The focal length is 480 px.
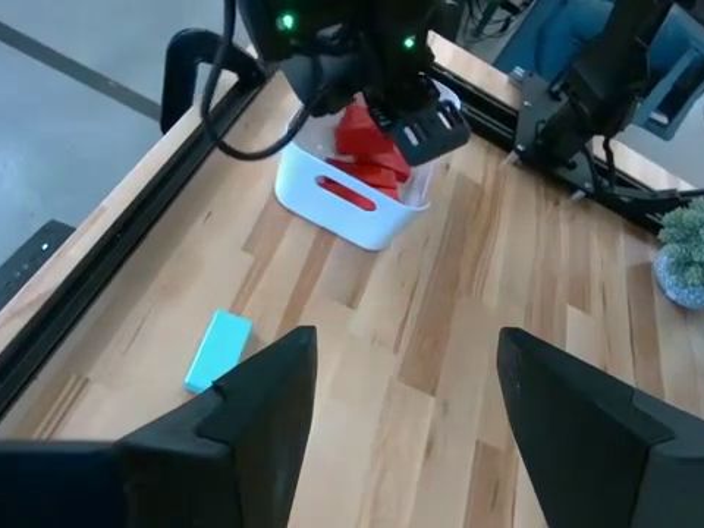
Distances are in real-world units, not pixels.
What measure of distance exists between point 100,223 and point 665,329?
62.1 centimetres

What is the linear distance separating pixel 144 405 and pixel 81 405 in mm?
38

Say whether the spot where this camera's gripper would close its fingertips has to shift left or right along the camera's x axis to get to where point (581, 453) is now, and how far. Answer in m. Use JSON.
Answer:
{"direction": "right", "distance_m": 0.021}

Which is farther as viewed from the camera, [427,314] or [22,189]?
[22,189]

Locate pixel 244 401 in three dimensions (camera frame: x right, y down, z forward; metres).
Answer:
(-0.016, 0.020, 0.070)

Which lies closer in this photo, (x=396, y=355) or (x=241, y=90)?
(x=396, y=355)

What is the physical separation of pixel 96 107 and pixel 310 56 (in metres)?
1.444

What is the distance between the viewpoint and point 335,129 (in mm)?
527

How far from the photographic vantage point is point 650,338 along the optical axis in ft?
1.794

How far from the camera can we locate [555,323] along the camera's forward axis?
19.86 inches

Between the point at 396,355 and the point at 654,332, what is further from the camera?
the point at 654,332

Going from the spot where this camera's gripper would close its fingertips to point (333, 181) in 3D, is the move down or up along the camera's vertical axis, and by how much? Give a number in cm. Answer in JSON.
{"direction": "up", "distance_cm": 9.3}

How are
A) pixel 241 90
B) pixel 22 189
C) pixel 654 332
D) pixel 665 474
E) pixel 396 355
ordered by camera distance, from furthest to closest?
pixel 22 189, pixel 654 332, pixel 241 90, pixel 396 355, pixel 665 474

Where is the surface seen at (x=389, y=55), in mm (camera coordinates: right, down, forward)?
(27, -148, 336)

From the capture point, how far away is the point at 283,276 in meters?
0.418

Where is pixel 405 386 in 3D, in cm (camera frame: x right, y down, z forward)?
(4.6, 10.5, 40.4)

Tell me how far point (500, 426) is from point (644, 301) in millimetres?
303

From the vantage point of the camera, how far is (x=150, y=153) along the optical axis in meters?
0.427

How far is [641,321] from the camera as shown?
556 mm

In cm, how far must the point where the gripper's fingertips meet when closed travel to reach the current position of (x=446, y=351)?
34.2

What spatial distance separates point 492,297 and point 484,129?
0.259m

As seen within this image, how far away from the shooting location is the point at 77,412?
31.1 centimetres

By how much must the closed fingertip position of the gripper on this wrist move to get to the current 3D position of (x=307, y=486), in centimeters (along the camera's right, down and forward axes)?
(-4.6, 13.7, 22.7)

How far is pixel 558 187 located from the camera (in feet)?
2.097

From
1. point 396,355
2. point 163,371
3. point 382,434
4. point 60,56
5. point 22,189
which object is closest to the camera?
point 163,371

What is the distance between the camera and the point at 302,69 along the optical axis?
351mm

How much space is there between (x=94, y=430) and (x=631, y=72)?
0.599 meters
